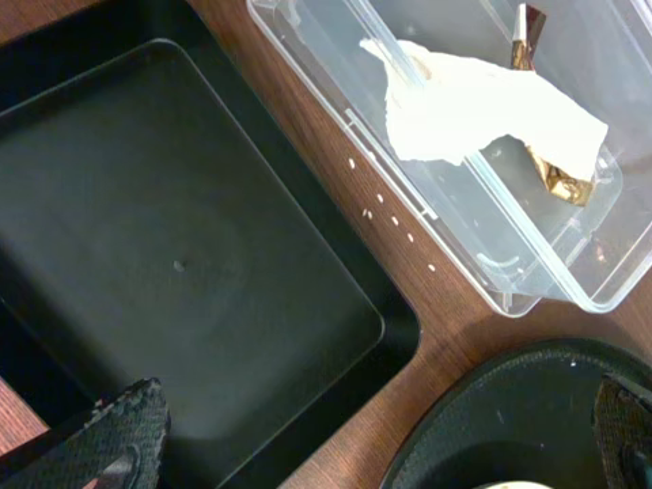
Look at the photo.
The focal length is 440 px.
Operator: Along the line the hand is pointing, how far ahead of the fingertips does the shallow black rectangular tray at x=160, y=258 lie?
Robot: approximately 0.170 m
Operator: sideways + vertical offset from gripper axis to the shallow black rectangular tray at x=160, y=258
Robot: 0.138 m to the left / 0.055 m down
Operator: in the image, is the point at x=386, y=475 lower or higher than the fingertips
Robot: lower
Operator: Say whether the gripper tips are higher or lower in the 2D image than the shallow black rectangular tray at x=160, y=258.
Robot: lower
